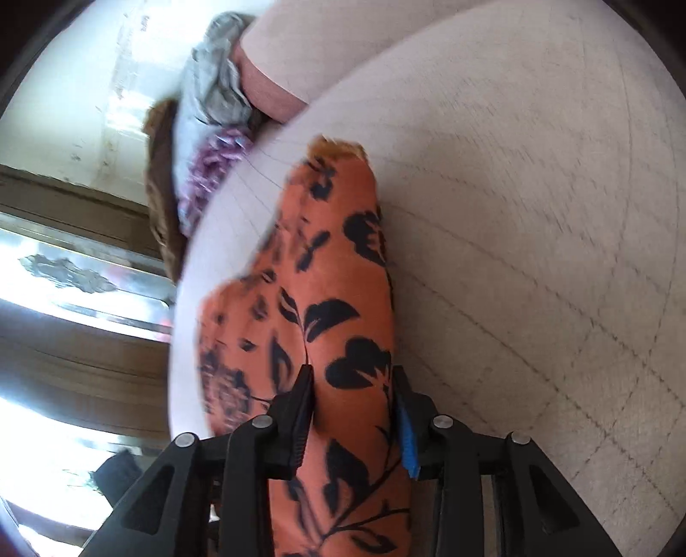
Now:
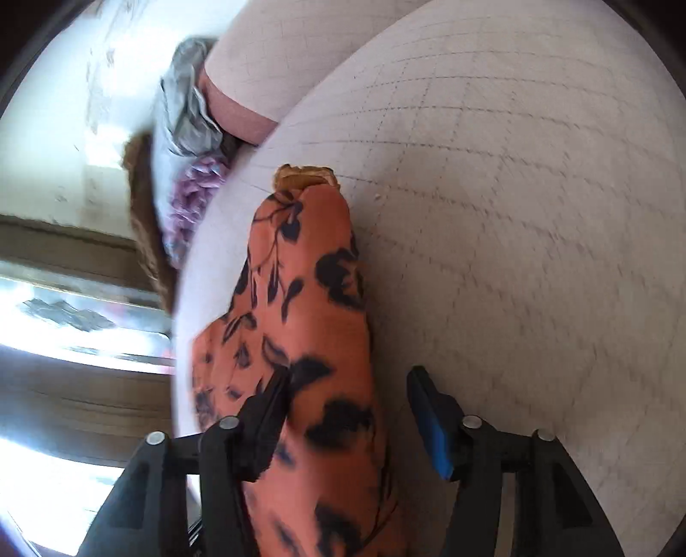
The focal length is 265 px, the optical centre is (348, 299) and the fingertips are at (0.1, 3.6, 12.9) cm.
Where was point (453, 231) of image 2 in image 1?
[472, 211]
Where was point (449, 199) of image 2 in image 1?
[471, 184]
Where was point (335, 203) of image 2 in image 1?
[364, 174]
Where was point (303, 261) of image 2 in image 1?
[330, 217]
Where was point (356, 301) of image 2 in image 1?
[378, 257]
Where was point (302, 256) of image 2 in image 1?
[330, 213]
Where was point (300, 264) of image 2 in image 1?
[327, 219]
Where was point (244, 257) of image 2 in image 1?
[267, 219]
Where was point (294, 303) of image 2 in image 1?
[318, 253]
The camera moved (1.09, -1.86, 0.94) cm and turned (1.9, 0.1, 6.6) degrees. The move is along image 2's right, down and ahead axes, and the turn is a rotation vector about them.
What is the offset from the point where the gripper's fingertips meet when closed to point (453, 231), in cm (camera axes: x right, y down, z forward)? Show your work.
Same point in image 1: (472, 211)
Lens distortion: too large to triangulate
Depth by eye ≈ 12.6 cm
Right of the camera ≈ 5.4 cm
Down from the camera ≈ -3.5 cm
Offset = (right, down, depth) - fingertips = (5.4, -3.5, 12.6) - (0.1, 3.6, 12.9) = (5.3, -7.1, -0.3) cm
Between the fingers? no
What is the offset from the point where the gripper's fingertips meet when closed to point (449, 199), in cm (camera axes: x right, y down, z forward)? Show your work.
Same point in image 1: (471, 184)
Lens distortion: too large to triangulate
Depth by eye ≈ 13.0 cm
Right of the camera ≈ 5.6 cm
Down from the camera ≈ -5.5 cm
Offset = (right, down, depth) - fingertips = (5.6, -5.5, 13.0) - (0.1, 3.6, 12.9) = (5.5, -9.1, 0.1) cm
Between the fingers? no
